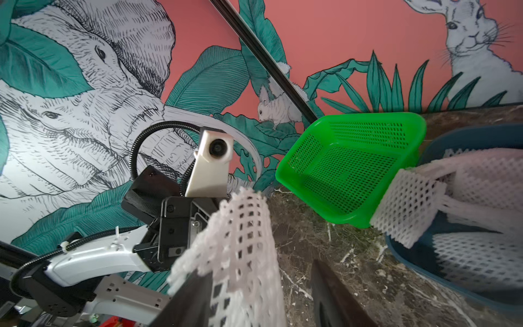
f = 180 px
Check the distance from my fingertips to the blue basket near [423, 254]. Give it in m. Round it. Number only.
0.34
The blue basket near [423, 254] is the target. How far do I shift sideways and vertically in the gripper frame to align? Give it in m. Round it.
0.26 to the right, then 0.16 down
